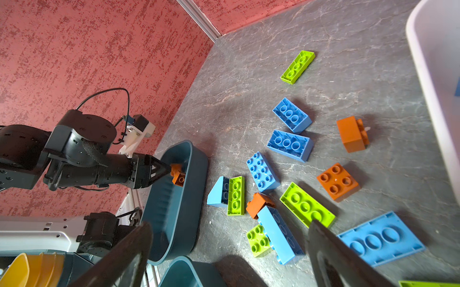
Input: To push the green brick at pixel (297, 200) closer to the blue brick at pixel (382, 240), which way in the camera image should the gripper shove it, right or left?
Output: right
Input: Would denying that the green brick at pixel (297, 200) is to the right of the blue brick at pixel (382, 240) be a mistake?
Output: no
